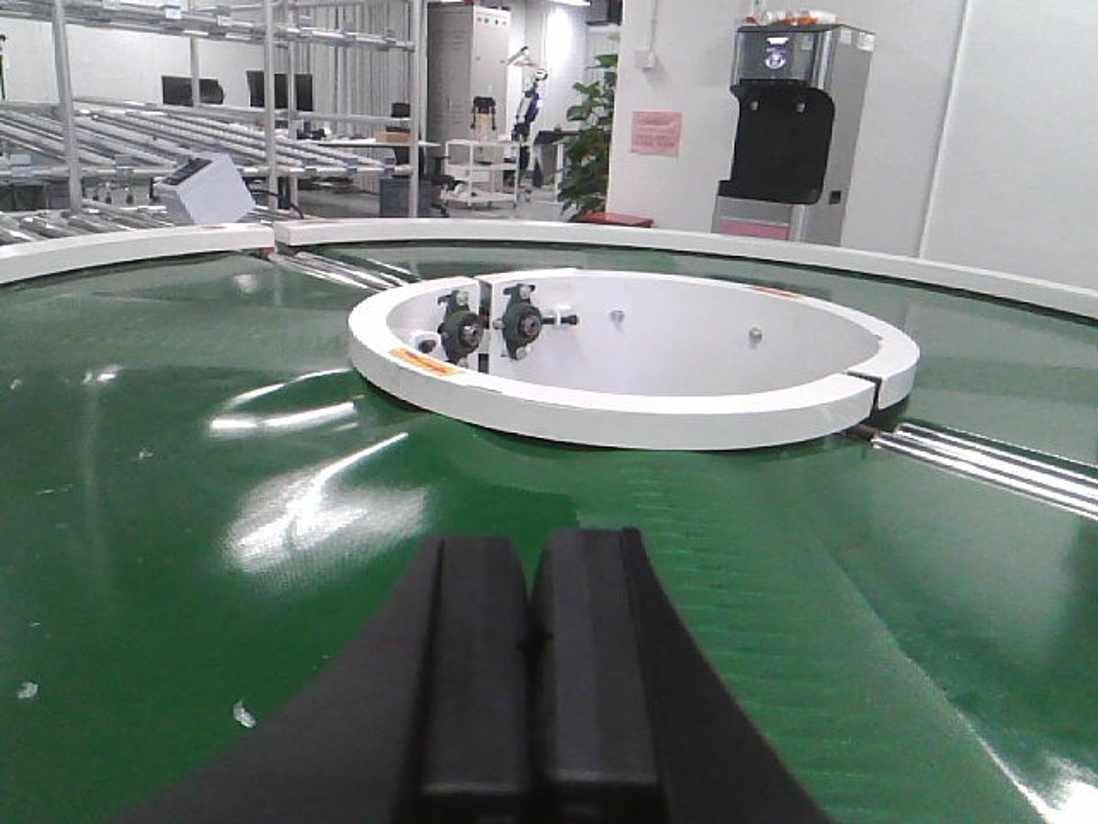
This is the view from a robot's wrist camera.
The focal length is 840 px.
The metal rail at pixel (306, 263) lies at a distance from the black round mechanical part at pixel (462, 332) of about 16.2 in.
